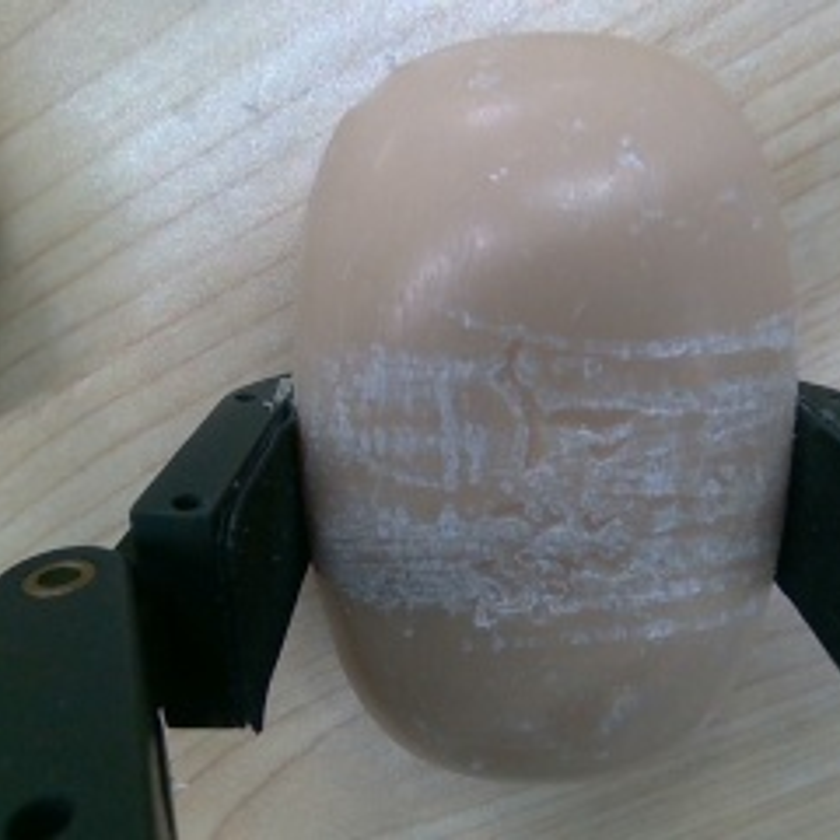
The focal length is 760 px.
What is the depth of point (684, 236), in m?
0.066
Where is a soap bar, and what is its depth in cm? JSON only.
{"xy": [544, 397], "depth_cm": 6.8}
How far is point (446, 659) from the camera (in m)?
0.077
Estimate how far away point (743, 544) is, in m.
0.076
